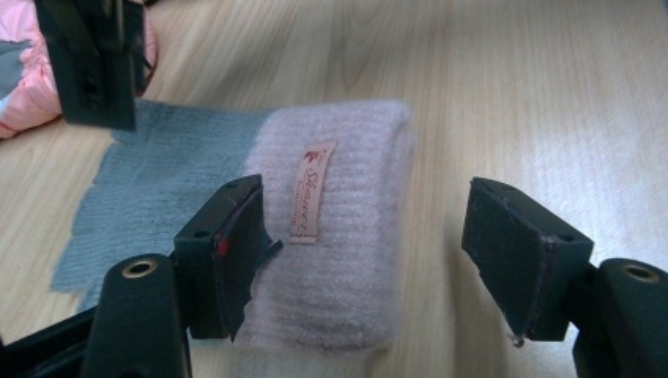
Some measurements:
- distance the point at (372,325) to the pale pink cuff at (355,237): 0.024 meters
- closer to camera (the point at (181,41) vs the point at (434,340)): the point at (434,340)
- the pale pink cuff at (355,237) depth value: 0.095 meters
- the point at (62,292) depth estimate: 0.153 meters
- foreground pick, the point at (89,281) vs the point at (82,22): the point at (82,22)
